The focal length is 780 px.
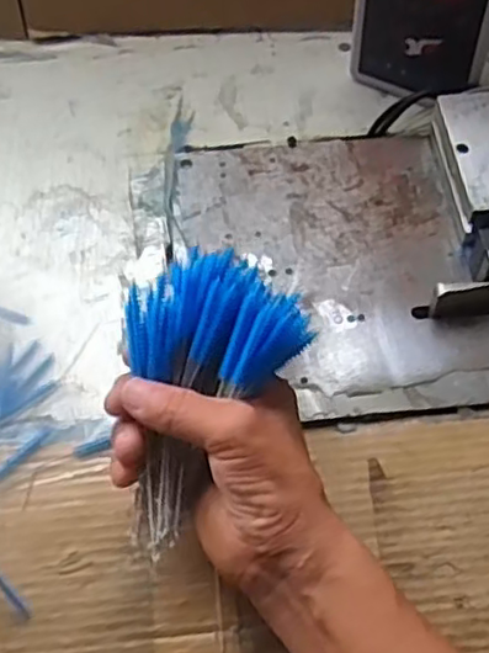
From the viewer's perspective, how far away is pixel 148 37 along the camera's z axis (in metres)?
0.674

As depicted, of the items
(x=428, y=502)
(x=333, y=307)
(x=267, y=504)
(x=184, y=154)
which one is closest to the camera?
(x=267, y=504)

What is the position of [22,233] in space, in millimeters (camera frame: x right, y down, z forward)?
(-160, -68, 570)

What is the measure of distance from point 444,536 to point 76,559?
0.205 m

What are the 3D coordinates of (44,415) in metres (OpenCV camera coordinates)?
(-0.123, 0.054, 0.496)

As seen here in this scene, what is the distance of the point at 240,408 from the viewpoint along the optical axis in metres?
0.379

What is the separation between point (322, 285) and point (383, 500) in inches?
5.81

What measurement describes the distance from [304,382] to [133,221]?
18.4cm

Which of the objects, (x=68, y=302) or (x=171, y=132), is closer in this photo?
(x=68, y=302)

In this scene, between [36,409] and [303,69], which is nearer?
[36,409]

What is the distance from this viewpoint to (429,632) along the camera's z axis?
0.366 m

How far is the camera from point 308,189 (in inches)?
22.35

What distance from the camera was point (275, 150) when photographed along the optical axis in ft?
1.927

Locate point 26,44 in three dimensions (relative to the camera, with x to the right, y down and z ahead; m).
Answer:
(-0.190, -0.245, 0.675)

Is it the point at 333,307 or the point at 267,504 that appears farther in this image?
the point at 333,307

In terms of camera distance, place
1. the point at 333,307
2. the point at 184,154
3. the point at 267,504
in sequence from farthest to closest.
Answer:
the point at 184,154 > the point at 333,307 > the point at 267,504

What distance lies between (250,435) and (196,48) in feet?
1.381

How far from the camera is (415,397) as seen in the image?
18.98 inches

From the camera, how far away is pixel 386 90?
629 millimetres

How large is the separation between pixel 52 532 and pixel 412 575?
0.202 m

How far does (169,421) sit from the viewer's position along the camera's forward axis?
0.385 m

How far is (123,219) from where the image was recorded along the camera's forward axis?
0.574 m

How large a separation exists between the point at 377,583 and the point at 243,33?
493 millimetres
